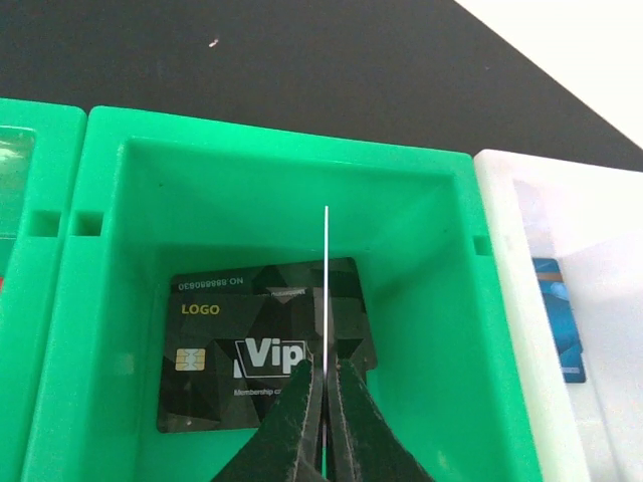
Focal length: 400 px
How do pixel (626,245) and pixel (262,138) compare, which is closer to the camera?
pixel (262,138)
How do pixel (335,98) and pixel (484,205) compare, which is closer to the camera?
pixel (484,205)
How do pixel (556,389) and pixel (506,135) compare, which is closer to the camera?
pixel (556,389)
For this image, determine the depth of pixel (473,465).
114mm
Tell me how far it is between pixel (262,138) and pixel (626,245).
185mm
